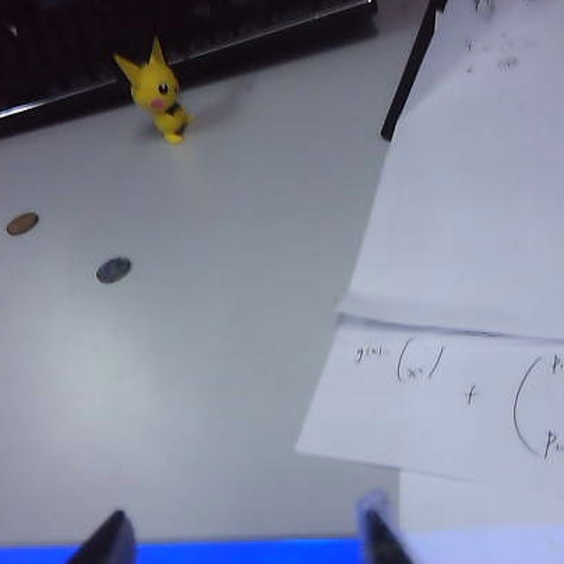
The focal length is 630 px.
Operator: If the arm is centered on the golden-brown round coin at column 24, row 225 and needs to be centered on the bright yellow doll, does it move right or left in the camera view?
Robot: right
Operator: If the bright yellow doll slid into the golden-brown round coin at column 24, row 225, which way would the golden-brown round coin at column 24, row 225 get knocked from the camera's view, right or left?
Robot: left
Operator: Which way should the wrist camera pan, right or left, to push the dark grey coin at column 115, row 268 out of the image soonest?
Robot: right
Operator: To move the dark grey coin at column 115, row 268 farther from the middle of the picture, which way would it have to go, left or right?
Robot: left
